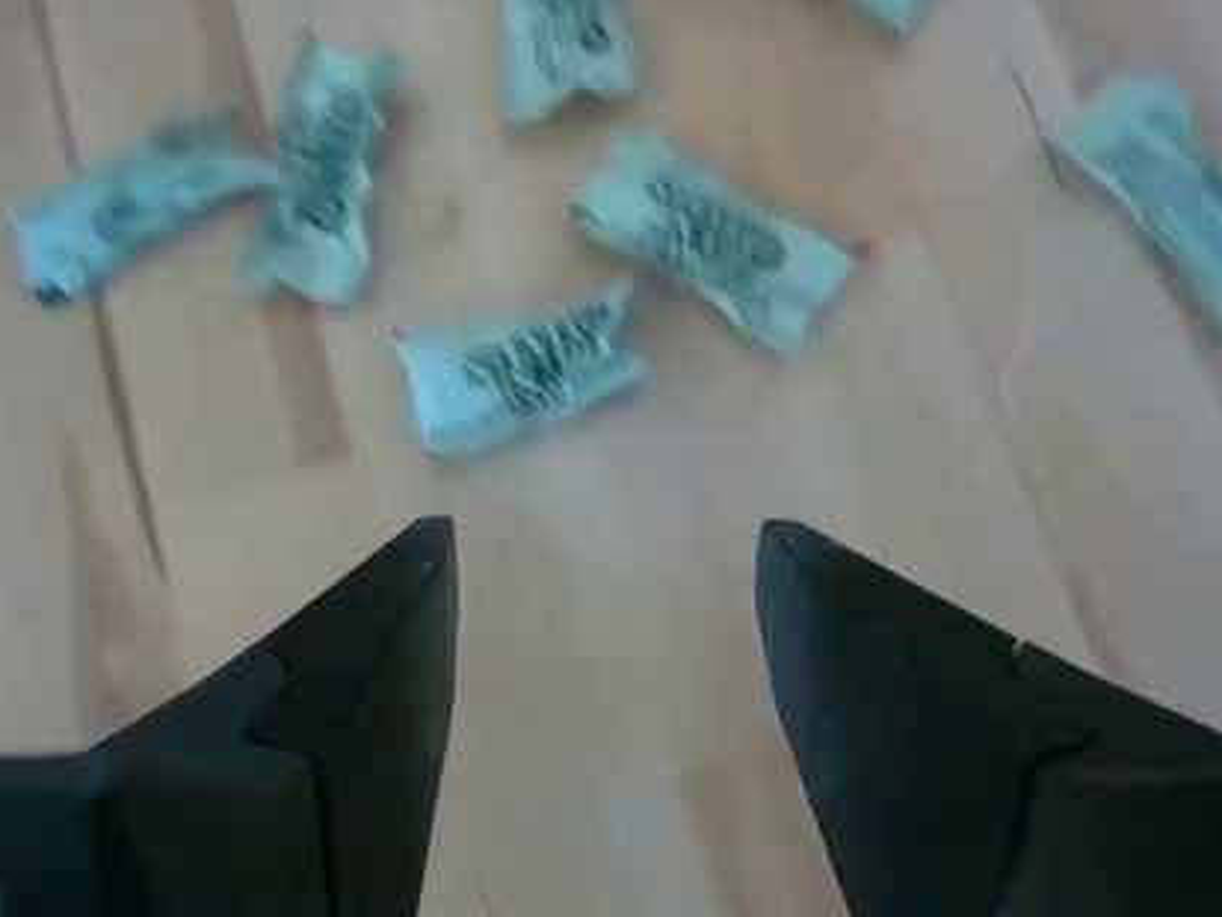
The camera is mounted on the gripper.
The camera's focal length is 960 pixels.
Q: Guess the length of the pale green paper sachet at pixel <655, 208>.
[1] 1.2 cm [2] 5.5 cm [3] 0.6 cm [4] 2.6 cm
A: 2
